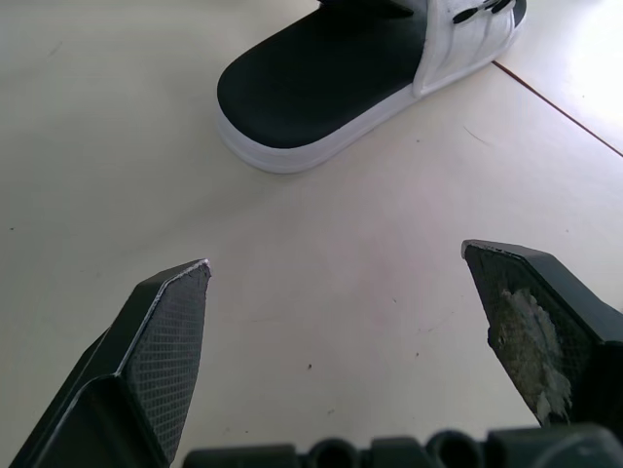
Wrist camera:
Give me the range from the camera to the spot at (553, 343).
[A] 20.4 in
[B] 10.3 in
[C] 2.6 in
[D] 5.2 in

C

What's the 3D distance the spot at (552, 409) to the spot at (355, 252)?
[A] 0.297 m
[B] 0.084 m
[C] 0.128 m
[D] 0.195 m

C

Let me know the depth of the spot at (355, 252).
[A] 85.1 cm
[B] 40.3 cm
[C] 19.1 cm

C

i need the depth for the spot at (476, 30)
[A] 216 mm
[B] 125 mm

A

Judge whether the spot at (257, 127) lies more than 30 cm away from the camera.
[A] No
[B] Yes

A

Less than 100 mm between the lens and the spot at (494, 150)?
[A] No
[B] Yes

A

